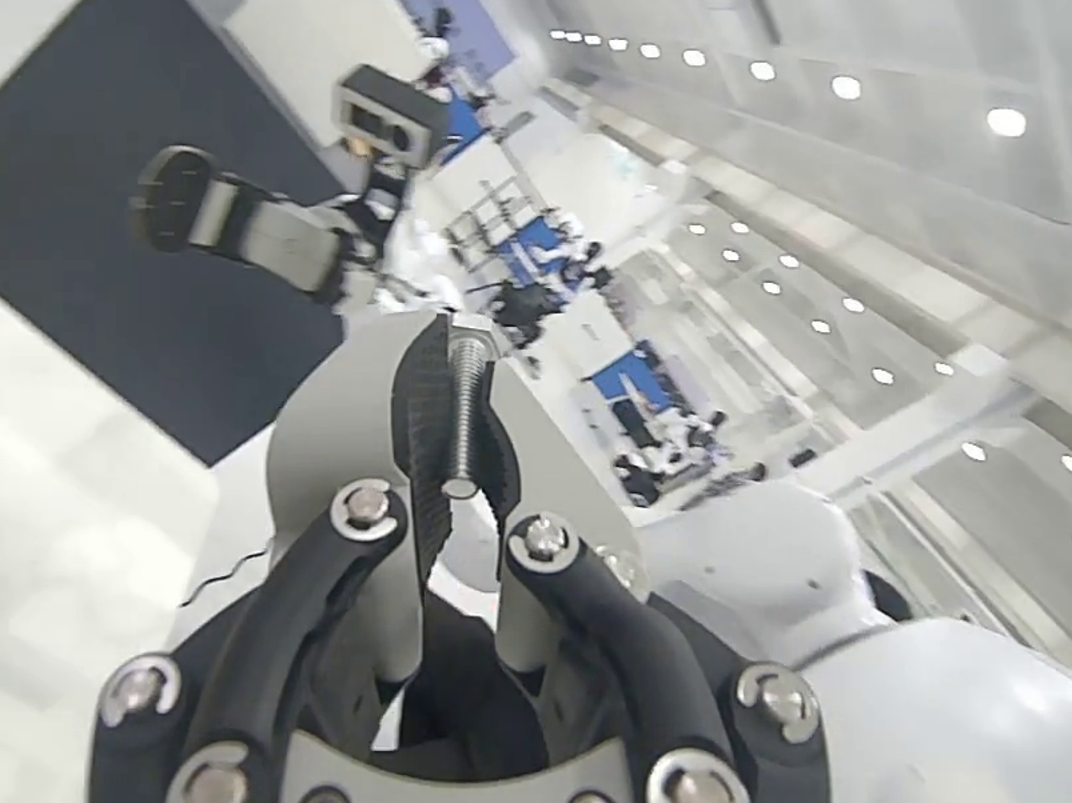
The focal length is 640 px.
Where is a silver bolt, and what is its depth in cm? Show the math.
Location: (470, 354)
Edges: (455, 497), (472, 337)
Size in pixels = sqrt((472 - 455)**2 + (497 - 337)**2) = 161 px
True size ~ 3.3 cm
Distance = focal length * true size / size in pixels = 640 * 3.3 / 161 = 13.1 cm
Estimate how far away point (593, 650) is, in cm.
7.9
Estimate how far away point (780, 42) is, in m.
5.910
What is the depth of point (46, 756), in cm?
42.3
